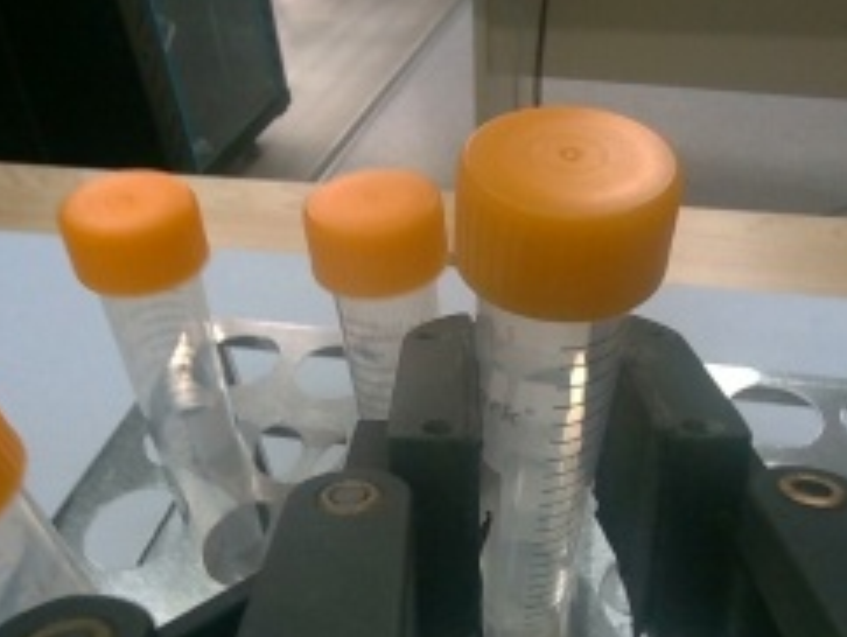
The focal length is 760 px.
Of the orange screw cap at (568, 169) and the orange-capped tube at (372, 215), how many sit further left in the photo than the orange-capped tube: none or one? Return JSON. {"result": "none"}
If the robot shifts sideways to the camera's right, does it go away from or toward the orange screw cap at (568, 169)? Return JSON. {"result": "toward"}
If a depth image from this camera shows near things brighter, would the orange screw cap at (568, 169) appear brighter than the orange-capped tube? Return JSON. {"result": "yes"}
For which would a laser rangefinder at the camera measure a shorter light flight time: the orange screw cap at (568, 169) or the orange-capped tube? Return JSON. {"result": "the orange screw cap"}
